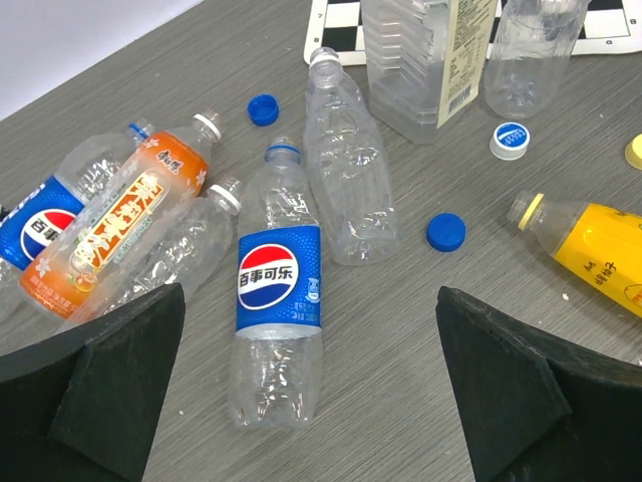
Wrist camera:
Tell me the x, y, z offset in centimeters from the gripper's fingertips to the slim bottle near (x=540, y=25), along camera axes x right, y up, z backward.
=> (15.8, 16.8, -14.8)
